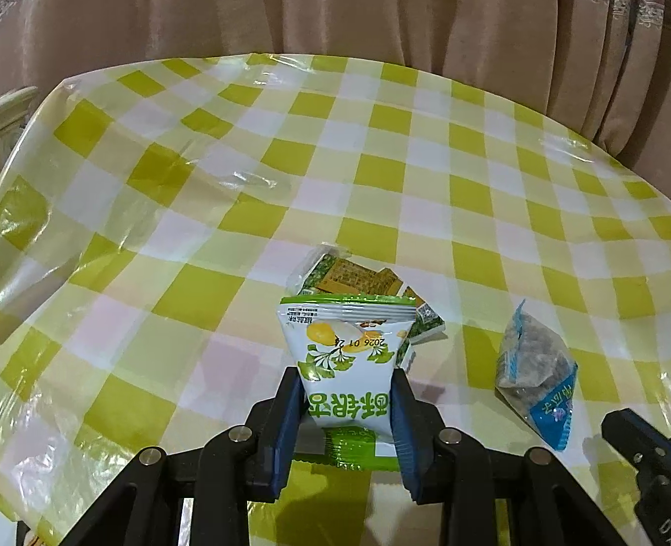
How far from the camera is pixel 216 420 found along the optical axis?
144 millimetres

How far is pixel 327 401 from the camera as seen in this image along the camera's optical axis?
0.101m

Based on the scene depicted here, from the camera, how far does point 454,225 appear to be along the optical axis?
310 millimetres

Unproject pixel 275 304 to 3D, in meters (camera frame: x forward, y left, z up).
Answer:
(0.214, 0.043, -0.022)

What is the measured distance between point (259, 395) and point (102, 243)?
212 mm

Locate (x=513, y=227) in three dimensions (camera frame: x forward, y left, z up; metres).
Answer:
(0.316, -0.209, 0.056)

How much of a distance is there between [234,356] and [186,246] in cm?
12.5

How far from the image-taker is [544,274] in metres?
0.277

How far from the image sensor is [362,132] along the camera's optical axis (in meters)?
0.377

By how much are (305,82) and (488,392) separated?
0.467 meters

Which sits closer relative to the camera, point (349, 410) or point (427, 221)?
point (349, 410)

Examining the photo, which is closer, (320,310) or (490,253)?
(320,310)

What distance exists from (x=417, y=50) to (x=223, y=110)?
31.6 centimetres

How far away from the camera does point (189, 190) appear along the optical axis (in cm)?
27.8

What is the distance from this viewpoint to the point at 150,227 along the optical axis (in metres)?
0.253

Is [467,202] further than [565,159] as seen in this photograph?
No

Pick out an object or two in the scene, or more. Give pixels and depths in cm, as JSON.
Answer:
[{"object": "green-and-white packet", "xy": [345, 351], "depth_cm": 10.1}, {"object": "yellow-green snack packs", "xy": [348, 276], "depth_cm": 19.9}]

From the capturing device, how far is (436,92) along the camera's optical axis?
1.318ft
